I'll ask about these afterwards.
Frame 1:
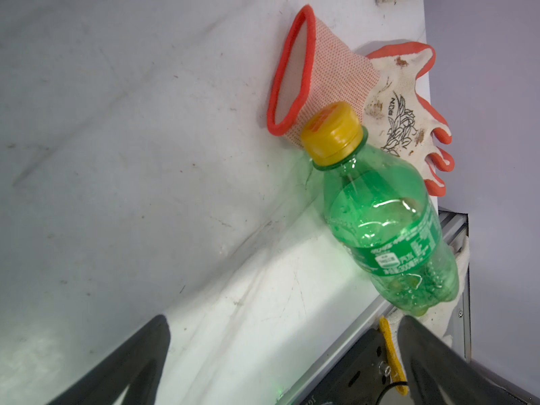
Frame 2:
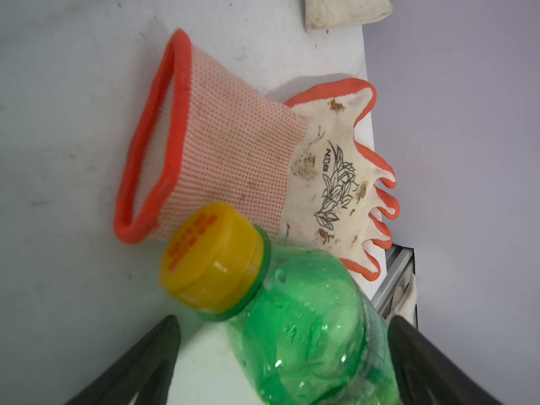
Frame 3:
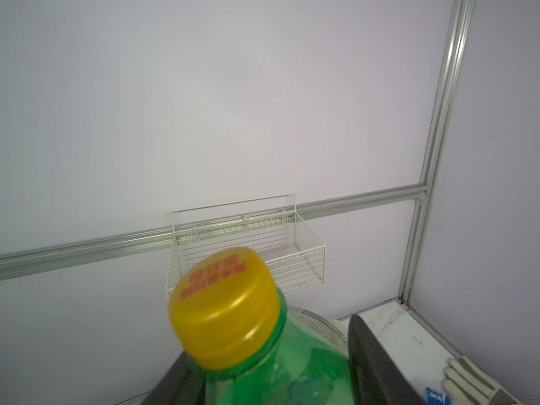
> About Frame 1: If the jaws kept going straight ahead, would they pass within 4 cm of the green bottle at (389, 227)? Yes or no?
No
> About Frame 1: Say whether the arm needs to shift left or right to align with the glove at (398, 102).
right
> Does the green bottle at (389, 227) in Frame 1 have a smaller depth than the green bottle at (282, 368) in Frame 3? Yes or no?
No
